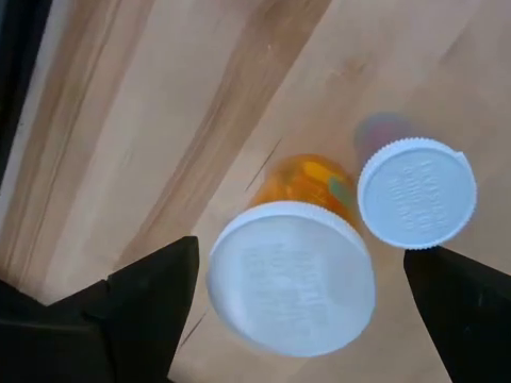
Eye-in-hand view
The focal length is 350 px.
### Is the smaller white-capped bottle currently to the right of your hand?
Yep

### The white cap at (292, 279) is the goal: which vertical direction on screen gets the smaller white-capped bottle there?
Down

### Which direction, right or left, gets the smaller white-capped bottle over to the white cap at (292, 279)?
Left

